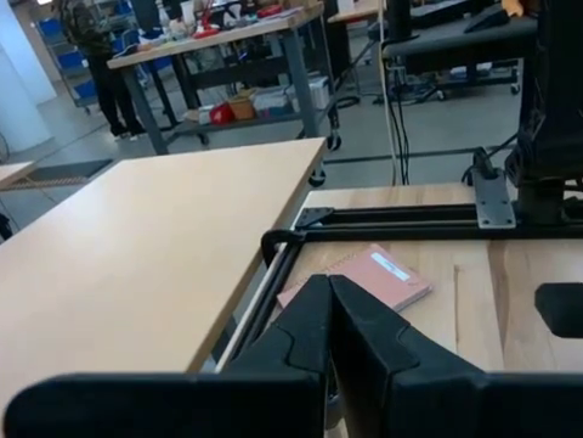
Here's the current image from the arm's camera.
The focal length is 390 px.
Quick sanity check: the point at (545, 130) more than 87 centimetres out from the camera? Return a boolean.

False

How far is the point at (545, 130) located from the point at (113, 190)? A rough figure will do.

That's roughly 102 centimetres.

Checking: how far is the point at (113, 190) from my camera right now? A rough figure will do.

About 109 centimetres.

If I drew a straight line from the point at (340, 76) to the point at (487, 74), how long would it be? A rough figure will do.

About 125 centimetres.

What distance separates the point at (213, 172) from the camera? A rough figure will do.

104 centimetres.

Give me the depth of the point at (340, 76). A rough figure will do.

356 centimetres, roughly.

